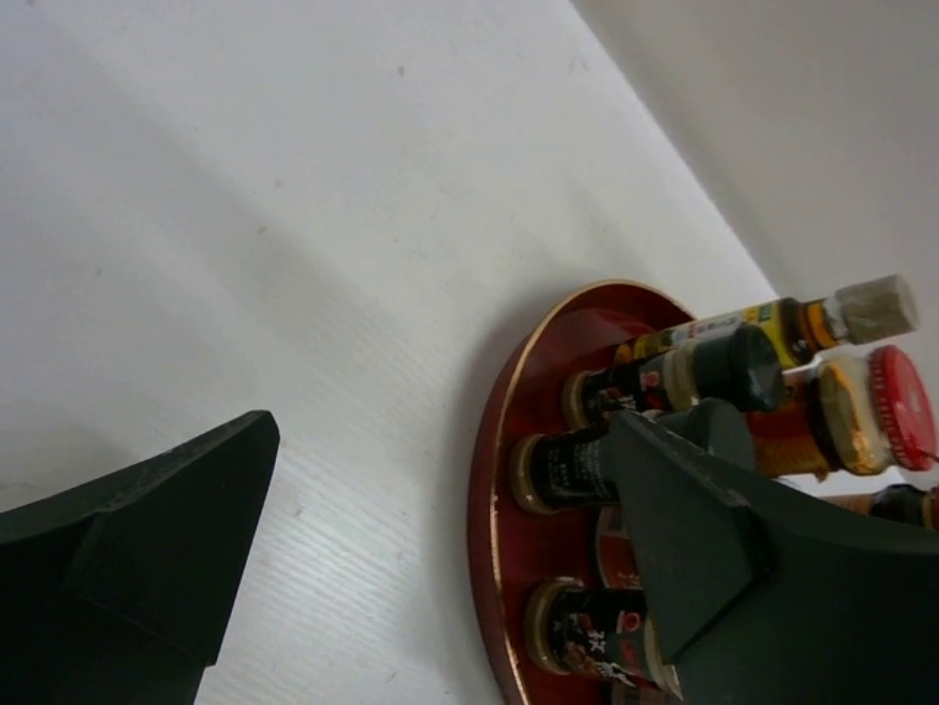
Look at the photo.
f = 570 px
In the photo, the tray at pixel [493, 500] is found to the right of the gripper.
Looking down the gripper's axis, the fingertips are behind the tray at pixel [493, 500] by one inch.
